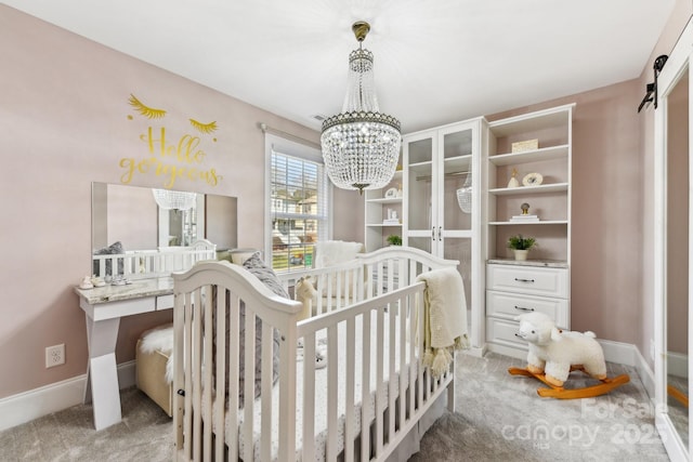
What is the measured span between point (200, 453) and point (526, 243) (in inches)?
110

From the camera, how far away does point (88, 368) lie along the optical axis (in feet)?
6.37

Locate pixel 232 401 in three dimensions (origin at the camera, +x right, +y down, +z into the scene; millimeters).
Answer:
(-378, 566, 1025)

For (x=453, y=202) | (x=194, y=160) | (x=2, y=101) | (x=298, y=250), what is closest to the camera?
(x=2, y=101)

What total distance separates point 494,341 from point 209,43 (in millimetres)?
3220

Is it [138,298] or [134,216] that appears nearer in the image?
[138,298]

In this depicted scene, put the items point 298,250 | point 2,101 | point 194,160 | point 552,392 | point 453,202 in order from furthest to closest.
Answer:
point 298,250 → point 453,202 → point 194,160 → point 552,392 → point 2,101

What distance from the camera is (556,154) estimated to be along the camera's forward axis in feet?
8.98

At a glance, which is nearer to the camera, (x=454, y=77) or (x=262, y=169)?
(x=454, y=77)

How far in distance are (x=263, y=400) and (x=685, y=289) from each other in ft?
6.23

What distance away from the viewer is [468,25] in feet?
5.83

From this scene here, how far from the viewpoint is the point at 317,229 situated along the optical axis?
3.76 metres

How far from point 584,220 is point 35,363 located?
407cm

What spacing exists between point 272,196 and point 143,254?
130 cm

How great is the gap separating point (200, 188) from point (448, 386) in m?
2.33

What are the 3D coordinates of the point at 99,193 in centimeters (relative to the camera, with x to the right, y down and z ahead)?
(-160, -25, 201)

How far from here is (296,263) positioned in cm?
346

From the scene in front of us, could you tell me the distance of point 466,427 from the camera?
1734mm

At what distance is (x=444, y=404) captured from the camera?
1882 millimetres

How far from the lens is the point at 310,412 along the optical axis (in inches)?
35.9

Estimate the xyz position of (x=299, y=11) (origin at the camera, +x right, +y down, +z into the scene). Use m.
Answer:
(-0.26, -1.19, 1.68)

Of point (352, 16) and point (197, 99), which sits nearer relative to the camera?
point (352, 16)

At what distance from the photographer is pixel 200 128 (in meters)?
2.52
